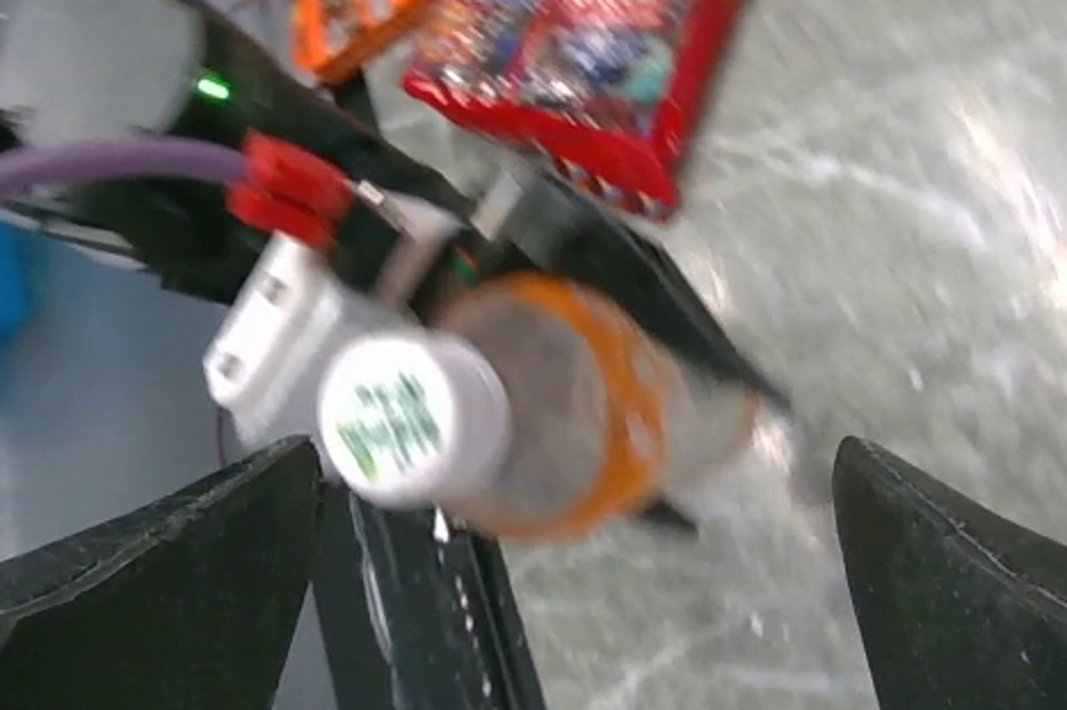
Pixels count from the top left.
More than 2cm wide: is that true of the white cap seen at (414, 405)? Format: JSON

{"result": true}

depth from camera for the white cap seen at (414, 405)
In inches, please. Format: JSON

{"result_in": 6.3}

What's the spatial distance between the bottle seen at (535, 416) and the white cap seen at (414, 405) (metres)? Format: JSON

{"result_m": 0.034}

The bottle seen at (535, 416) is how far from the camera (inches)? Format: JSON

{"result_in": 7.3}

